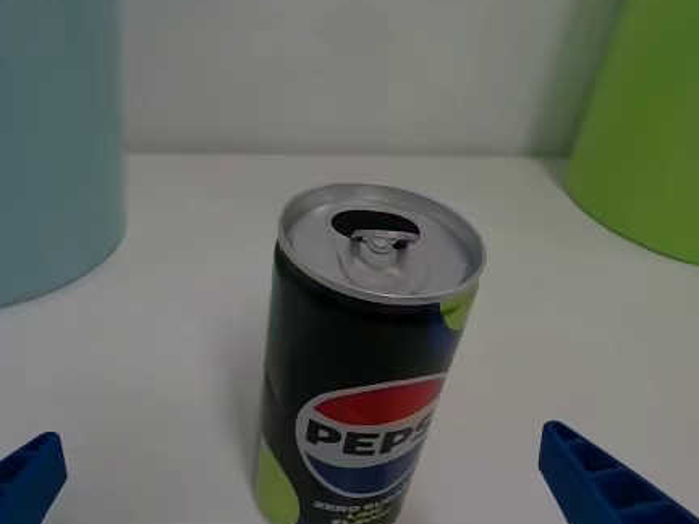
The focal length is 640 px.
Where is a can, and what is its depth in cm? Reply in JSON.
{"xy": [368, 312], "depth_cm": 14.1}
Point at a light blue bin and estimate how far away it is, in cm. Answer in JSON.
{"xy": [23, 139], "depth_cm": 24.4}
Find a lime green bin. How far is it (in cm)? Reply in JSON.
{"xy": [635, 157], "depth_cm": 37.1}
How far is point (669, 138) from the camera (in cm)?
35.1
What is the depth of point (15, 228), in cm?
26.1
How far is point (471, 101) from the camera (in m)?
0.439
